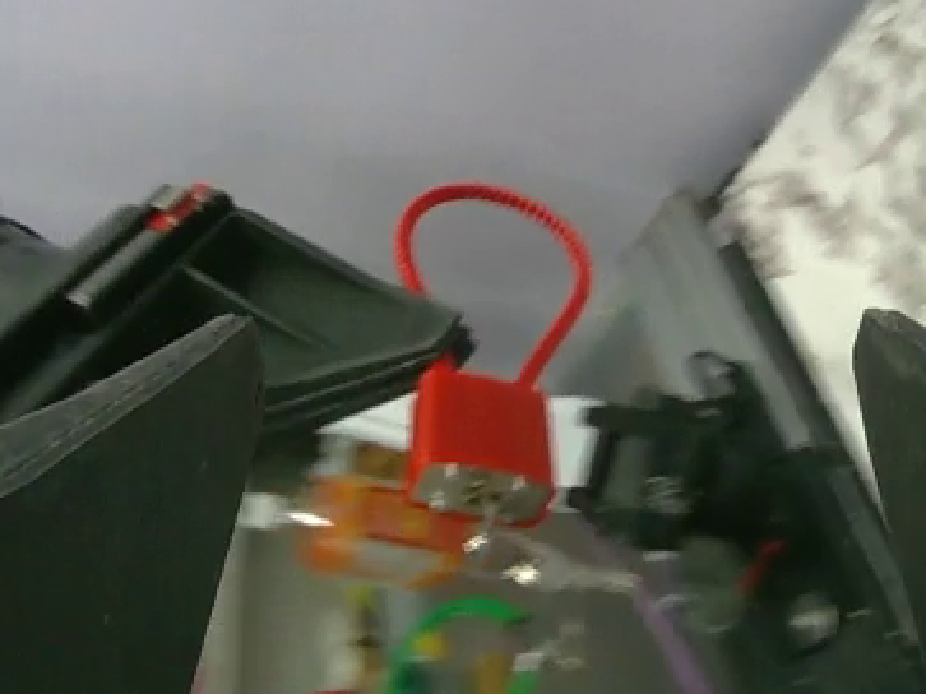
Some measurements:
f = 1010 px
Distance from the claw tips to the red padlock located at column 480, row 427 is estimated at 92 mm.
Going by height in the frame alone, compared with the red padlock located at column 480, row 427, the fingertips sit higher.
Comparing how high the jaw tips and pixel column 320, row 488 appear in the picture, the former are higher.
